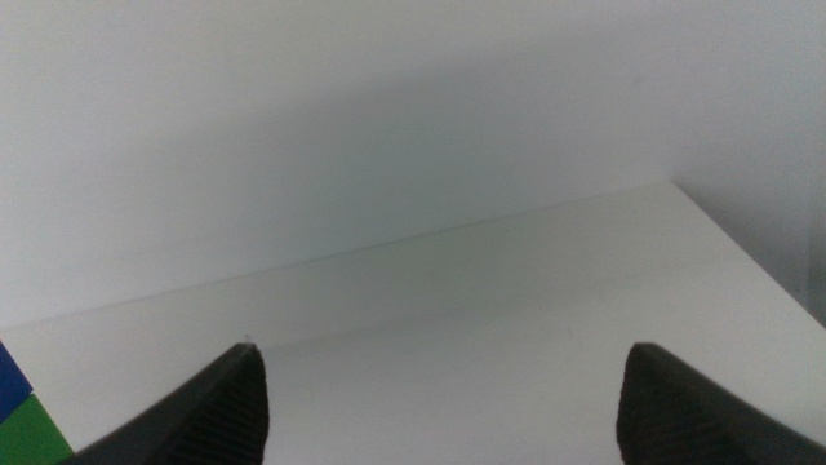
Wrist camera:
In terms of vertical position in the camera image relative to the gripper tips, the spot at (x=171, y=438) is further down.
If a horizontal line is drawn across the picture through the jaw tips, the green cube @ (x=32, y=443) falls below it.
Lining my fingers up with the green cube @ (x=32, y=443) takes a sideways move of 22 cm left.
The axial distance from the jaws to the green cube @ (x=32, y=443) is 17 cm.
